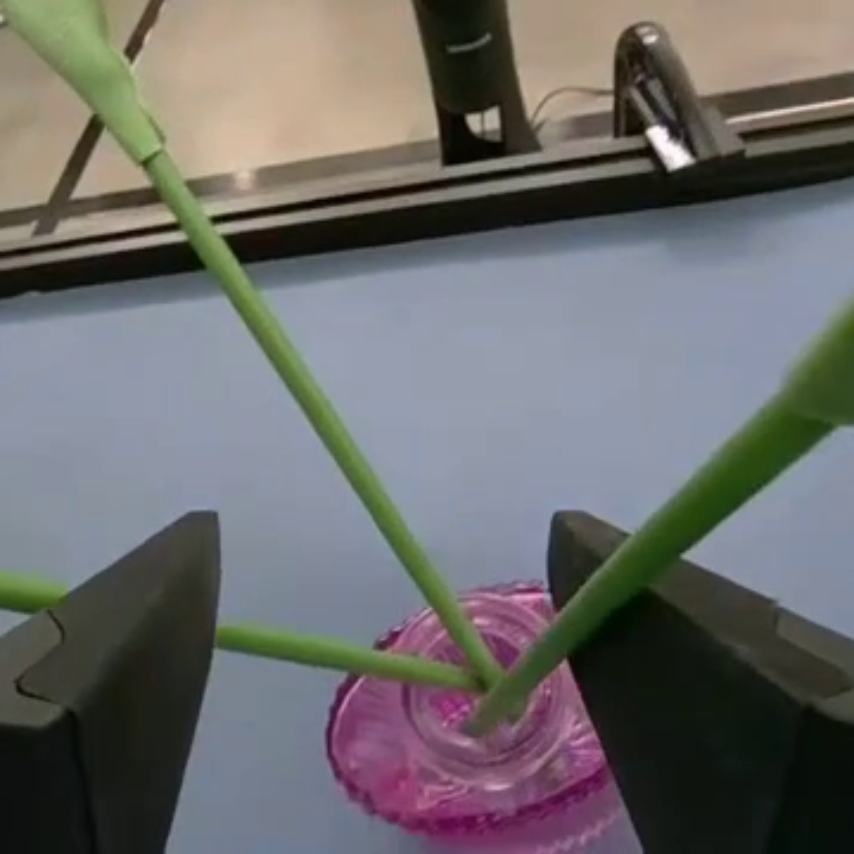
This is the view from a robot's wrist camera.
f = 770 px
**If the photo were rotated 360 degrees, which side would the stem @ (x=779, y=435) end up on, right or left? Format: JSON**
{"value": "right"}

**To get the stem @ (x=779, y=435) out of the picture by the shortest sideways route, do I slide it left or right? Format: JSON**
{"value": "right"}

